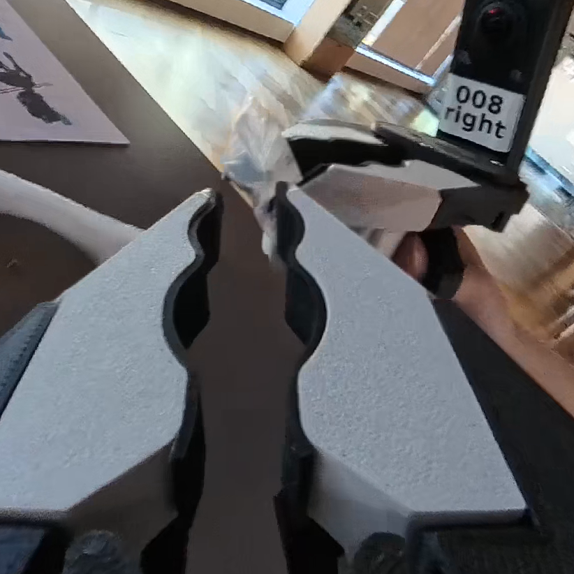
Which of the two, the spot at pixel 500,222 or the spot at pixel 172,41, is further from the camera?
=> The spot at pixel 172,41.
Which is further into the scene, the spot at pixel 473,130 or the spot at pixel 322,218?
=> The spot at pixel 473,130.
what is distance of the spot at pixel 265,353 to the camera
Measure in mm. Don't use digits.
=> Three hundred twenty-three millimetres.
